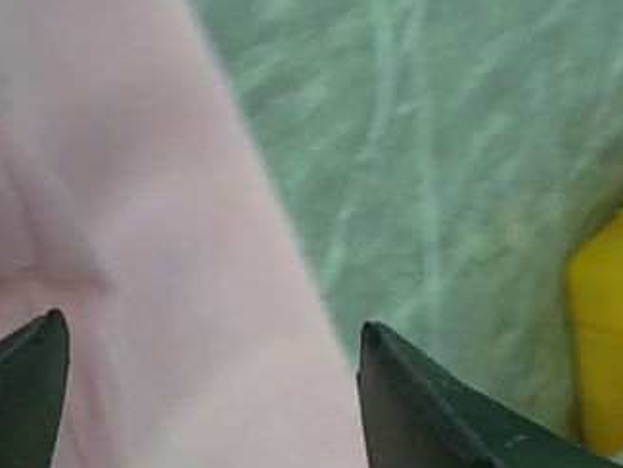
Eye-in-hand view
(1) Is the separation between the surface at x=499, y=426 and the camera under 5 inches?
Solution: yep
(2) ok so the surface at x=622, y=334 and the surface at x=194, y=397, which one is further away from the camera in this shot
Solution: It's the surface at x=622, y=334.
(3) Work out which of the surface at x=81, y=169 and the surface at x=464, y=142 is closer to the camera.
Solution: The surface at x=81, y=169 is in front.
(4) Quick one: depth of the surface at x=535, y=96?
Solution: Maybe 14.9 inches.
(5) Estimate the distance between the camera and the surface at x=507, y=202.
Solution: Looks like 14.4 inches.
